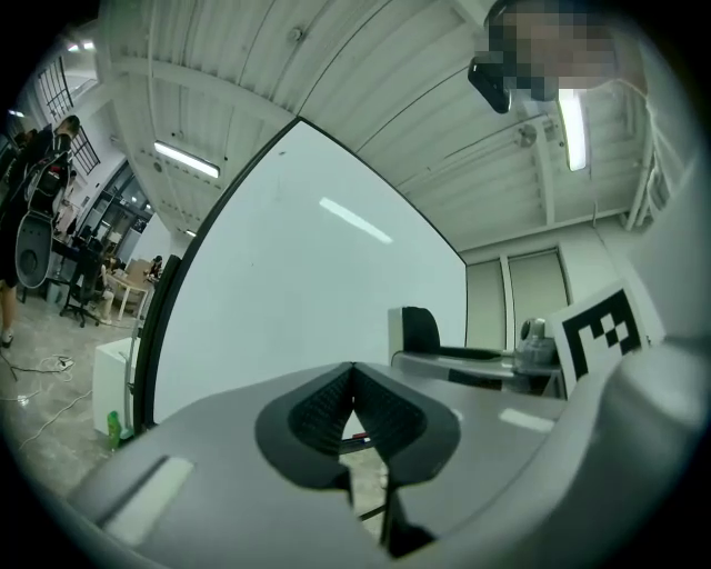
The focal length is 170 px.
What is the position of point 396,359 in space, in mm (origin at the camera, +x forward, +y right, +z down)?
(133, 34, 65)

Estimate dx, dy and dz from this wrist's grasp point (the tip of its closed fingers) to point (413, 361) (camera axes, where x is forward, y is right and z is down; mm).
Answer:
(7, 36, 6)

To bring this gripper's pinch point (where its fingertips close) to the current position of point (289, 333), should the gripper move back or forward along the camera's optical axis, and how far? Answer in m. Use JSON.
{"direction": "forward", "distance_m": 0.188}

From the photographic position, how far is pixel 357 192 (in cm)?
46.7

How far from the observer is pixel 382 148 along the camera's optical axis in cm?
132.7

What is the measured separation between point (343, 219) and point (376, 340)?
1.069 feet

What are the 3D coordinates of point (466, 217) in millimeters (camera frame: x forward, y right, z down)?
(1833, 1401, -838)

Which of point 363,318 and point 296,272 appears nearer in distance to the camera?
point 296,272

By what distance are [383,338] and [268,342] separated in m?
0.286

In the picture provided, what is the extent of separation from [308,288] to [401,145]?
5.406 feet

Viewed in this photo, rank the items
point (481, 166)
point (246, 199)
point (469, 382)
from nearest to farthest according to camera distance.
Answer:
point (469, 382), point (246, 199), point (481, 166)

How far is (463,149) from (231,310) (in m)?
1.726

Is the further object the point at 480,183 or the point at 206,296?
the point at 480,183

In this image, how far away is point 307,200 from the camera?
0.365 meters

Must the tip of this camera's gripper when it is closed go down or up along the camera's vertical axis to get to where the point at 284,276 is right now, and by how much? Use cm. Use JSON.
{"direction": "up", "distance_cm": 6.7}

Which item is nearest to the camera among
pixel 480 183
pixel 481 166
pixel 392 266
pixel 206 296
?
pixel 206 296

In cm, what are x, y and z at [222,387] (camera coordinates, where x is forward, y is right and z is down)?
(21.0, -22.2, 17.5)

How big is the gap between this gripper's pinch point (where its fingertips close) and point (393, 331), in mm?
49

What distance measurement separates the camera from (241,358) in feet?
0.788

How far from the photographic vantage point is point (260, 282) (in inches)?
11.12

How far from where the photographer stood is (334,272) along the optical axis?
1.246ft

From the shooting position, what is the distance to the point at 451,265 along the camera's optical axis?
789 millimetres

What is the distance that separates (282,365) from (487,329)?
2.374 metres

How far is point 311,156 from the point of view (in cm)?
39.1

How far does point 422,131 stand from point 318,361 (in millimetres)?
1763

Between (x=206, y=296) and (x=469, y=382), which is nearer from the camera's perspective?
(x=469, y=382)

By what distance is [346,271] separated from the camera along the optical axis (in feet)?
1.307
